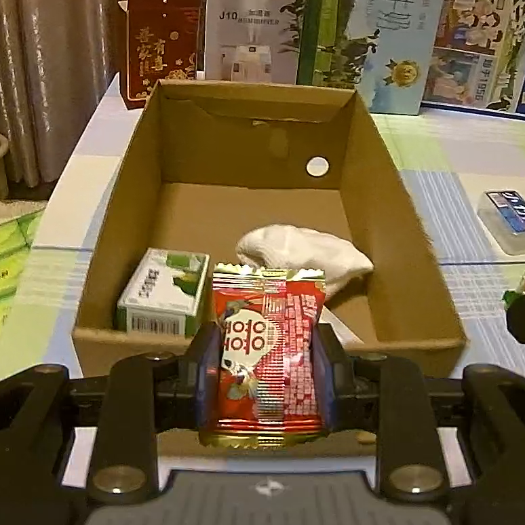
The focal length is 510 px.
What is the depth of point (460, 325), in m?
0.264
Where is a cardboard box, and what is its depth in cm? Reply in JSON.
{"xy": [215, 165], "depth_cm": 56.6}
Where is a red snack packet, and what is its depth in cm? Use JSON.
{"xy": [268, 312], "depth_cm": 15.5}
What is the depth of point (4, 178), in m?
1.610
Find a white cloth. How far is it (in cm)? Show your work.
Pixel: (290, 247)
Opposite edges: (250, 232), (356, 278)
Apparent size = √((356 − 250)² + (278 − 232)²) = 116 px
Actual size ≈ 10.3 cm
Distance = focal length × actual size / apparent size = 510 × 10.3 / 116 = 45.3 cm
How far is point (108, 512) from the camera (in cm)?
5.3
